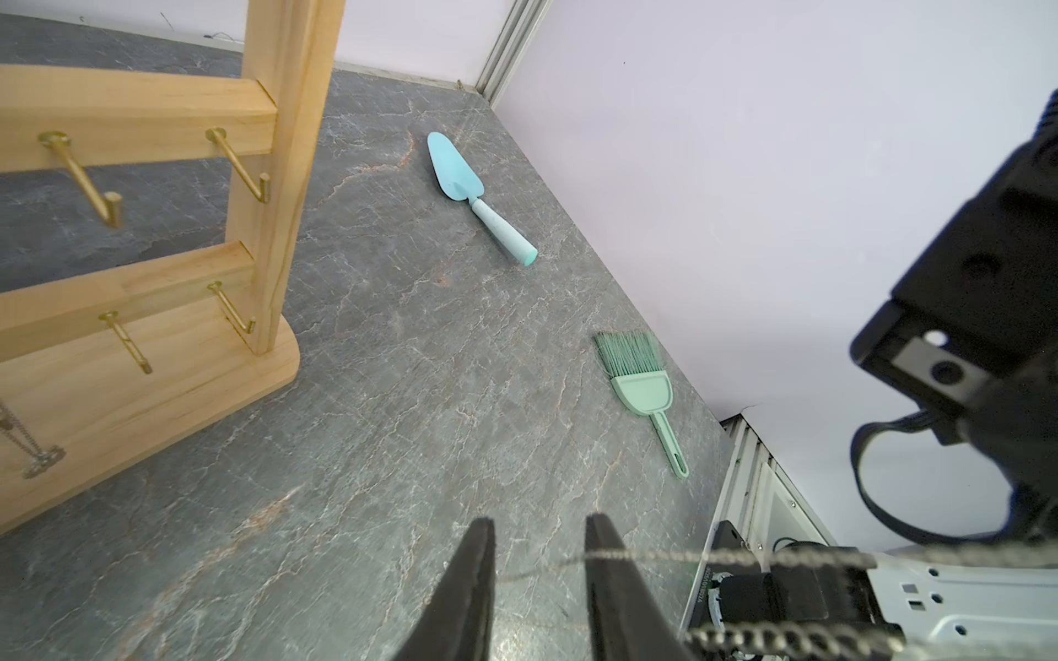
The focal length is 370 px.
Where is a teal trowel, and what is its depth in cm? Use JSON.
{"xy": [460, 184], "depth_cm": 48.1}
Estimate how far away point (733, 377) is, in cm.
61.7
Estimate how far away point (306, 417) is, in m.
0.26
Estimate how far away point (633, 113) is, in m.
0.59
